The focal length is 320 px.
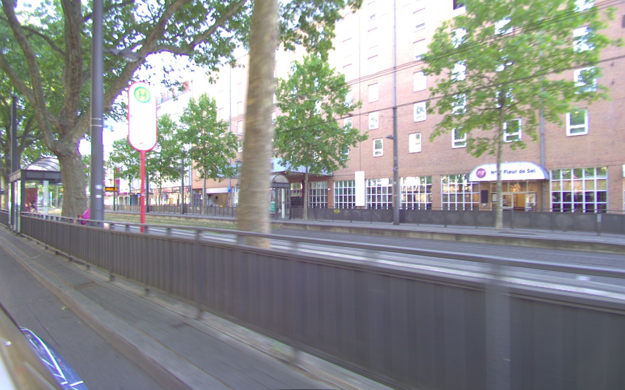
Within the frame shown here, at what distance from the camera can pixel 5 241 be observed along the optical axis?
12071mm

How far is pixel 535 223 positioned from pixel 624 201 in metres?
12.9

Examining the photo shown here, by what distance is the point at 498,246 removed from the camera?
11.2 metres

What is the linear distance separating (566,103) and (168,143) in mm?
37217

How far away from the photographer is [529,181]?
24.3 m

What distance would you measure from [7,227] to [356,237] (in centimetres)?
1708

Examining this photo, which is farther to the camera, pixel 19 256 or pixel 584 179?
pixel 584 179

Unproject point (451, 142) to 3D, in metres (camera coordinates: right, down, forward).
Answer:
(12.29, -4.28, 27.81)

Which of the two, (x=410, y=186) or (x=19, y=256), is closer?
(x=19, y=256)

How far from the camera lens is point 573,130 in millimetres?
22554

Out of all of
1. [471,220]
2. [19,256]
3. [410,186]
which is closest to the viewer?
[19,256]

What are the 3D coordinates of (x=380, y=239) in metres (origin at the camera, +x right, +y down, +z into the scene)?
(3.11, 1.88, 13.88)

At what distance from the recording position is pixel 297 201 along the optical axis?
37936 mm

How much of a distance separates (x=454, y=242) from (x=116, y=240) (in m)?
11.4

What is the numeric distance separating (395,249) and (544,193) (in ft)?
62.6

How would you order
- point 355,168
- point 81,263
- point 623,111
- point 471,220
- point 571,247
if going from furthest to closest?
1. point 355,168
2. point 623,111
3. point 471,220
4. point 571,247
5. point 81,263

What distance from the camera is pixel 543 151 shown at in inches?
924

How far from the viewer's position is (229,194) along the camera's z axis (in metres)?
49.3

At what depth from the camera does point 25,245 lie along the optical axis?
10.5 m

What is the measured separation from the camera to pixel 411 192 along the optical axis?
119 ft

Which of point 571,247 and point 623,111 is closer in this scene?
point 571,247

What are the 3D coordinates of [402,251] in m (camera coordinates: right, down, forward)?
(2.98, 1.77, 10.21)

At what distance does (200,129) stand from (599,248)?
28.9 meters
